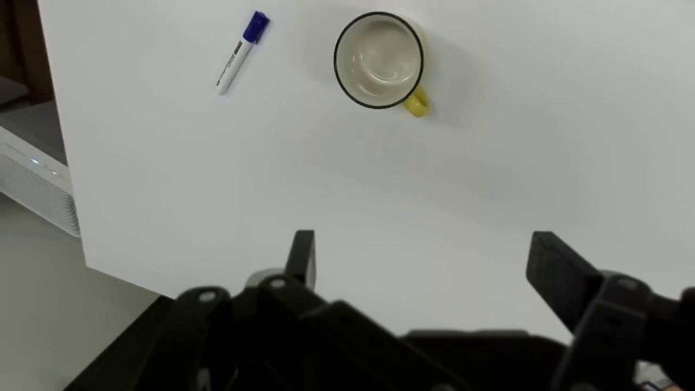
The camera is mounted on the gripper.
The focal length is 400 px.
Operator: how far away is the cup @ column 379, row 60 from the camera in this shot
(in meters) Return JSON.
Robot: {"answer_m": 0.493}
Operator: What's the z-distance of the point at column 543, row 308 from the camera (meters)? Return JSON.
Robot: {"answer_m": 0.593}
Operator: Check: the point at column 254, row 26 nearer than 0.4 m to camera? Return JSON.
Robot: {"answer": false}
